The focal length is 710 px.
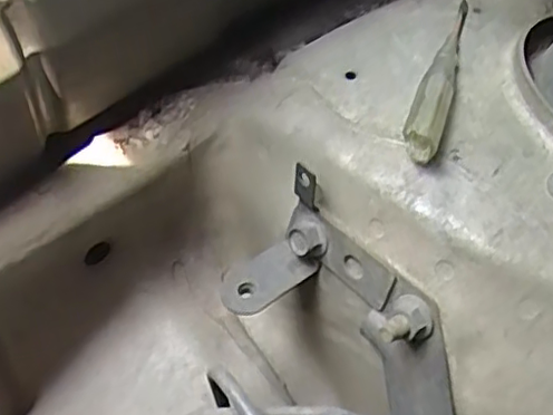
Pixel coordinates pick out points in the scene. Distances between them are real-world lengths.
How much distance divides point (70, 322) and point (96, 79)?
0.340ft

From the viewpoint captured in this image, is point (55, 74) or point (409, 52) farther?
point (409, 52)

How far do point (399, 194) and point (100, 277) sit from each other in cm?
13.1

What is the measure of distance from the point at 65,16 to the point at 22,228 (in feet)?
0.262

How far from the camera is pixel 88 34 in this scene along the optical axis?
0.794ft

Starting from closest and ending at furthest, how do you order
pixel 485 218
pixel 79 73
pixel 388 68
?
pixel 485 218 → pixel 79 73 → pixel 388 68

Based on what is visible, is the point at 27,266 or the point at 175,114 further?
the point at 175,114

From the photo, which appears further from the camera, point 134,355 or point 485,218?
point 134,355

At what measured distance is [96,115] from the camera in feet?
0.941

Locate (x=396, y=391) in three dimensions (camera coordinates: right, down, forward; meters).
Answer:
(0.044, 0.068, 0.261)

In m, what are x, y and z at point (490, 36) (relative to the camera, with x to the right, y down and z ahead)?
(0.094, -0.075, 0.306)

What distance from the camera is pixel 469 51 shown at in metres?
0.294

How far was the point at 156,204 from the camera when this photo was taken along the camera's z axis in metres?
0.292

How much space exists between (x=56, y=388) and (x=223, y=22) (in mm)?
176

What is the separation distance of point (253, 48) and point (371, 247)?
0.383 feet

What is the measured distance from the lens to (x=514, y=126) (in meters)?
0.264

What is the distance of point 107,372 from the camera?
32.3 cm

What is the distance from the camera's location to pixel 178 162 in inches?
11.37

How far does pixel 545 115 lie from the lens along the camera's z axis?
262 millimetres

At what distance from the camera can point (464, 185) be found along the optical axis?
24.2 centimetres

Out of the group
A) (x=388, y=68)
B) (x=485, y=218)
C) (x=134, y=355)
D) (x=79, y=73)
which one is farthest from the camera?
(x=134, y=355)

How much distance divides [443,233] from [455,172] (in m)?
0.025

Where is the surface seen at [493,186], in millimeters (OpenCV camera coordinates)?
(75, -7, 240)
